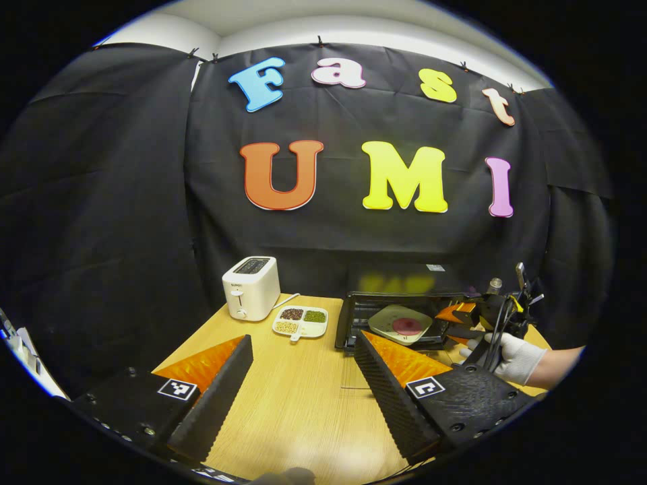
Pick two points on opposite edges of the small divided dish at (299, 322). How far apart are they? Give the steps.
Actual size ≈ 15.3 cm
Edges: (272, 322), (327, 325)
Apparent size = √((327 − 272)² + (325 − 322)²) = 55 px
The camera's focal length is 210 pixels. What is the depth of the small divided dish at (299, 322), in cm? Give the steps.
Distance from the camera = focal length × actual size ÷ apparent size = 210 × 15.3 ÷ 55 = 58.4 cm
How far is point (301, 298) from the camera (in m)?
0.727
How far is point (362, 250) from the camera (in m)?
0.741
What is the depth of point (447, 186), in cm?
66.0
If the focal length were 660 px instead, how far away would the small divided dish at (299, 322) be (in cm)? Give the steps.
Distance from the camera = focal length × actual size ÷ apparent size = 660 × 15.3 ÷ 55 = 183.6 cm
